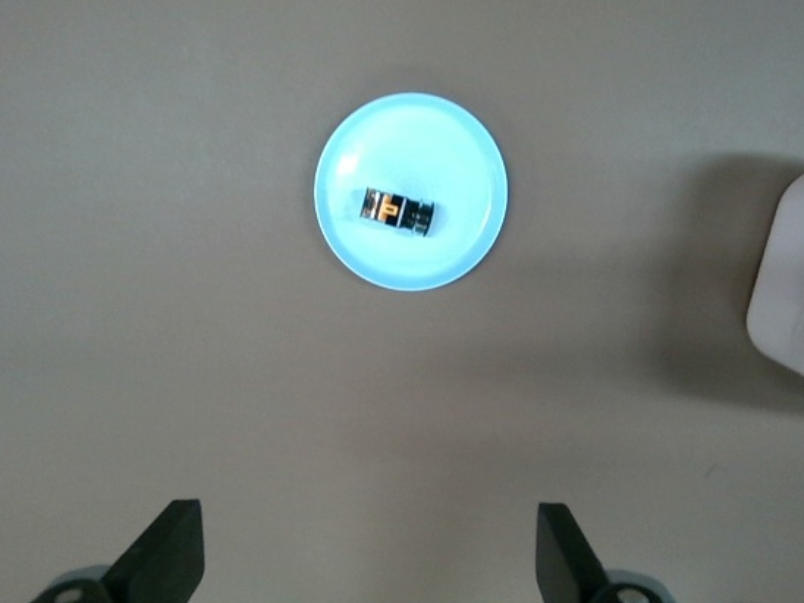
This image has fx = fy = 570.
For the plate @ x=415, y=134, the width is nineteen centimetres.
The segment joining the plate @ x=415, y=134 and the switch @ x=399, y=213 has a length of eight centimetres.
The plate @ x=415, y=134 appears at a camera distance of fifty-four centimetres.
